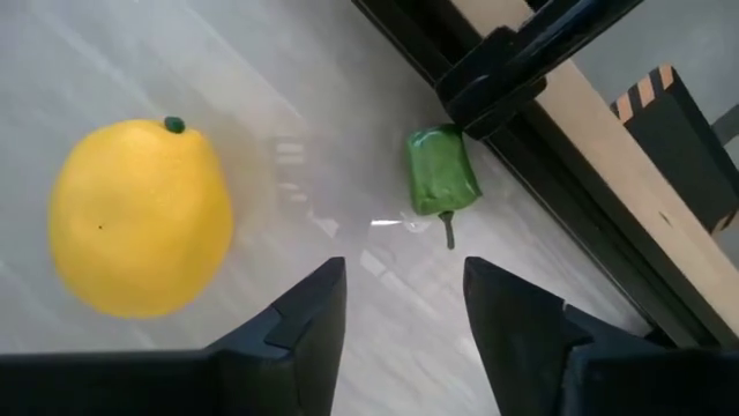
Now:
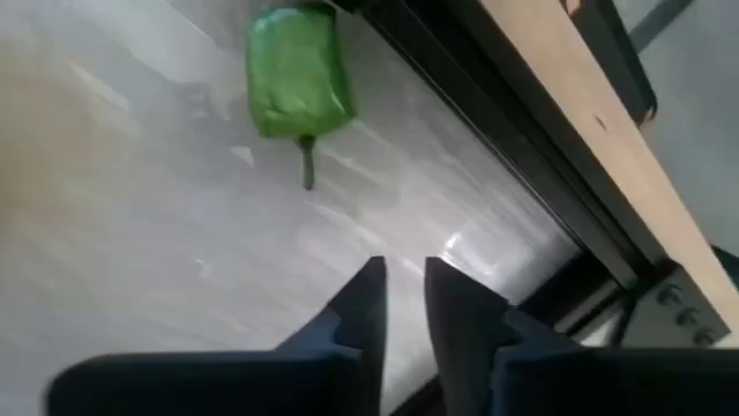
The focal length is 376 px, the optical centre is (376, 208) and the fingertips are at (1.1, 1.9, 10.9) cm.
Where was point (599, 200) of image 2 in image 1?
[666, 283]
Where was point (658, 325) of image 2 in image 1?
out of view
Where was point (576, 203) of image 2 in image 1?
[644, 284]
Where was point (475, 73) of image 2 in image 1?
[558, 178]
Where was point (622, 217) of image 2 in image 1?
[690, 301]
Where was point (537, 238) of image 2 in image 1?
[611, 313]
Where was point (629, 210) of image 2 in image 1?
[697, 296]
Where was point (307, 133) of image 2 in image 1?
[448, 210]
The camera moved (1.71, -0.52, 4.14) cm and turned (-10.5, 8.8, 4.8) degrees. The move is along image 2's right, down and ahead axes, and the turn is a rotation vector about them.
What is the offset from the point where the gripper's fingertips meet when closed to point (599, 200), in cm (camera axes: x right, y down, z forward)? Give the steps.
Match in image 1: (666, 283)
Lens distortion: small
Corrected for the turn = (666, 283) rotated by (10.5, -8.8, -4.8) degrees = (582, 190)
Parallax in x = 582 - 599 = -17 px
Pixels from centre = 582 - 376 = 206 px
Depth = (focal length * move right - pixels from centre * move ahead) / parallax = (376 * 1.71 - 206 * 4.14) / (-17) = (642.96 - 852.84) / (-17) = -209.88 / (-17) = 12.3 cm
Right of the camera = (x - centre x) * depth / focal length = (599 - 376) * 12.3 / 376 = 7.3 cm
Down from the camera = (y - centre y) * depth / focal length = (200 - 208) * 12.3 / 376 = -0.3 cm
From the fingertips = (right, down, depth) - fingertips = (7.3, -0.3, 12.3) - (1.1, 1.9, 10.9) = (6.2, -2.2, 1.4) cm
Between the fingers? no
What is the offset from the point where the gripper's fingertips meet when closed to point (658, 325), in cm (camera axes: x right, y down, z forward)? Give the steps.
Match in image 1: out of view, so can't triangulate
Depth by eye ~ 17.0 cm
Right of the camera ~ 12.9 cm
Down from the camera ~ 5.3 cm
From the fingertips = (right, down, depth) - fingertips = (12.9, 5.3, 17.0) - (1.1, 1.9, 10.9) = (11.8, 3.4, 6.1) cm
Between the fingers? no
